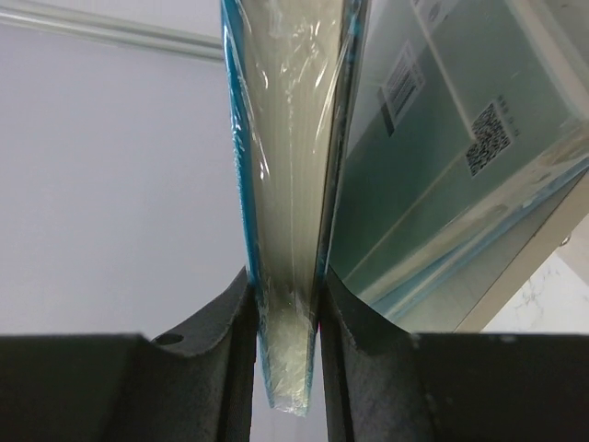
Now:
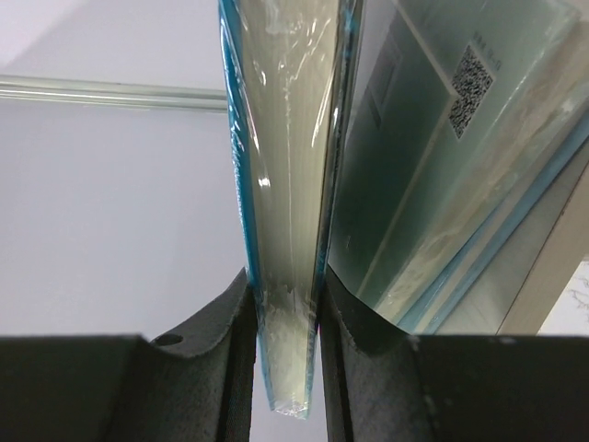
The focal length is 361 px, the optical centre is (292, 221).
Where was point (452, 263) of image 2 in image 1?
[441, 259]
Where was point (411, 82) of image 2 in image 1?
[432, 109]
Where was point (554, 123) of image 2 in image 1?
[546, 179]
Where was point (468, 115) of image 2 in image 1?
[484, 161]
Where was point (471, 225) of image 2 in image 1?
[465, 236]
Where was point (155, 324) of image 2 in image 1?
[125, 273]
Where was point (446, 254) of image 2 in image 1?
[439, 253]
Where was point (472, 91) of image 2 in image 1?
[490, 143]
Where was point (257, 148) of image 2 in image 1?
moved
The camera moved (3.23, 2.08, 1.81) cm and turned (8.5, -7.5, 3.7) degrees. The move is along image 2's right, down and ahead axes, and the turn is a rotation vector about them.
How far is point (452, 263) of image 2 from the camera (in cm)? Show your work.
Same point in image 1: (441, 259)
Lens distortion: small
Without the rotation = (441, 259) rotated by (-8.5, 7.5, -3.7) degrees = (509, 307)
Disparity in x = 509 − 452 = 57 px
Pixels from centre = 509 − 292 = 217 px
Depth = (focal length × move right − pixels from centre × move ahead) / disparity = (361 × 3.23 − 217 × 1.81) / 57 = (1166.03 − 392.77) / 57 = 773.26 / 57 = 13.6 cm
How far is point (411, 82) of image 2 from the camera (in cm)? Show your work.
Same point in image 1: (432, 109)
Lens distortion: small
Without the rotation = (432, 109) rotated by (-8.5, 7.5, -3.7) degrees = (477, 150)
Disparity in y = 150 − 82 = 68 px
Pixels from centre = 150 − 221 = -71 px
Depth = (focal length × move down − pixels from centre × move ahead) / disparity = (361 × 2.08 − (-71) × 1.81) / 68 = (750.88 − (-128.51)) / 68 = 879.39 / 68 = 12.9 cm
